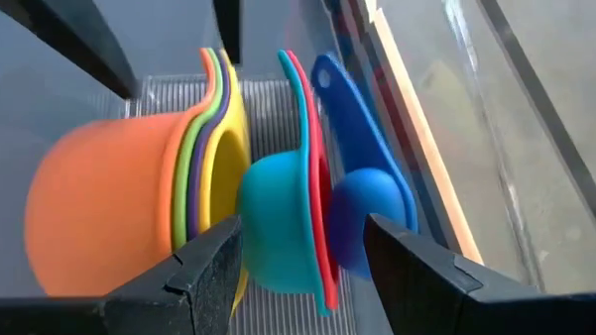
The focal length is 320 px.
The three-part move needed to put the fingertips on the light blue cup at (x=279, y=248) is 0.012 metres to the left, 0.007 metres down and 0.000 metres back.
